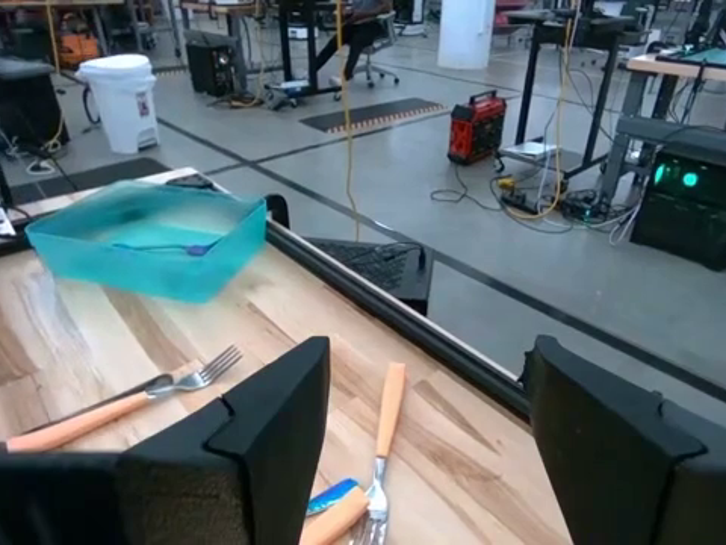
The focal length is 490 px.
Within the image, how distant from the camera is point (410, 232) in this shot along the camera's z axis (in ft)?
8.755

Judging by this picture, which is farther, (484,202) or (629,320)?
(484,202)

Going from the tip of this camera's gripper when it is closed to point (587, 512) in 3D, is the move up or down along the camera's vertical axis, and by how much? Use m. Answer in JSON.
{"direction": "down", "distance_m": 0.019}

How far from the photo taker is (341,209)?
290.8 cm

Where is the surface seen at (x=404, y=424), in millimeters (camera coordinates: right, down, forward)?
(38, 137, 442)

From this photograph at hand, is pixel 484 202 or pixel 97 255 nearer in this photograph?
pixel 97 255

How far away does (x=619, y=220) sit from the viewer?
8.850ft

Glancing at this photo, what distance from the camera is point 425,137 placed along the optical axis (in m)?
4.078

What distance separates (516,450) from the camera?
41.6 cm

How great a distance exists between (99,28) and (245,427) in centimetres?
616.4

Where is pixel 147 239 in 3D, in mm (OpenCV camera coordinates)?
(-314, -48, 729)

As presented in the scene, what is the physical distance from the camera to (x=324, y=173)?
3.388m

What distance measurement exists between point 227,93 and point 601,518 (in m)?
5.472

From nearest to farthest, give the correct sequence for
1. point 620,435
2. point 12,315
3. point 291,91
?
1. point 620,435
2. point 12,315
3. point 291,91

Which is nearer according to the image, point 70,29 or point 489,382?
point 489,382

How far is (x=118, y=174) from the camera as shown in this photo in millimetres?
3364

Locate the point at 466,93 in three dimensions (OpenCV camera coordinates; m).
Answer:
(1.098, -1.894, 5.154)

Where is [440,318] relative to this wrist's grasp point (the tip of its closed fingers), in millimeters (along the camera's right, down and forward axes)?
(307, 170, 1904)

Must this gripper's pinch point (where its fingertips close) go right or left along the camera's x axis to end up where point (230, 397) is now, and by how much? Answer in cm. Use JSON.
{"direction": "left", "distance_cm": 3.5}

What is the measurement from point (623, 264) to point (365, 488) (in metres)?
2.368

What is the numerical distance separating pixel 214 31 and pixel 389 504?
6.073 meters

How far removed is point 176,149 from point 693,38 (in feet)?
11.236

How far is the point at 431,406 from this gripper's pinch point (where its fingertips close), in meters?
0.369

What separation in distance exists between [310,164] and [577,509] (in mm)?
3598

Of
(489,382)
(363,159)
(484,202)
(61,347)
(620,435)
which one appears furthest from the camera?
(363,159)

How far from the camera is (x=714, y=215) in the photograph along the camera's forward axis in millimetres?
2235

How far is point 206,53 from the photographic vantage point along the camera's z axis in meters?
4.798
